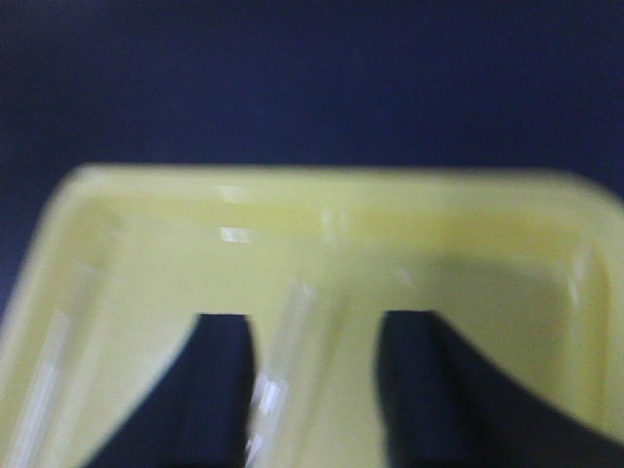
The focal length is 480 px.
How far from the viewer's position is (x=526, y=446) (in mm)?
62

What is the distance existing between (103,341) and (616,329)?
0.277 metres

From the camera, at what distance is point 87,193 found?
1.056 ft

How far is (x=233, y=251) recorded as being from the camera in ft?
0.913

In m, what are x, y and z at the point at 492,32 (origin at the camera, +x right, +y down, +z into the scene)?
(0.093, -0.096, 0.249)

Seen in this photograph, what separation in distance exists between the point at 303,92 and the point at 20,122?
1.088ft

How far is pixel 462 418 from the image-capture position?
2.85 inches

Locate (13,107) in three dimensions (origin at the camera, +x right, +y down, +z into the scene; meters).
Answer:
(-0.306, -0.115, 0.498)

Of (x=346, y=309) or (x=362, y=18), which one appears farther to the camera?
(x=362, y=18)

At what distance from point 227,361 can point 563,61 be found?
0.215 meters

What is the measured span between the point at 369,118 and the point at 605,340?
0.160 meters

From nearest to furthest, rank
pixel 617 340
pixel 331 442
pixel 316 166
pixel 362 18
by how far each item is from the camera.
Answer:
pixel 617 340
pixel 331 442
pixel 316 166
pixel 362 18

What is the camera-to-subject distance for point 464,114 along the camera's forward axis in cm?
24.1

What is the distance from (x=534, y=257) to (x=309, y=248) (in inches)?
4.28

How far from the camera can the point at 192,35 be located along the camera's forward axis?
384mm

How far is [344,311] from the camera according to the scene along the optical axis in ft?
0.761

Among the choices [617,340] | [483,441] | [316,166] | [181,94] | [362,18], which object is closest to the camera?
[483,441]

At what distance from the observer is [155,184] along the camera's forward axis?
11.32 inches

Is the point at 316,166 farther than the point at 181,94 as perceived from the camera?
No

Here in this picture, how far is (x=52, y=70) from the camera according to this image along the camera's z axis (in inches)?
19.06

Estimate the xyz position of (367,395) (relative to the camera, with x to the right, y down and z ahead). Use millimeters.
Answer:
(24, 78, 213)

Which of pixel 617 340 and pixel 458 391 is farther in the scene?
pixel 617 340

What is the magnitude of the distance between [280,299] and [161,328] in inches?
3.27
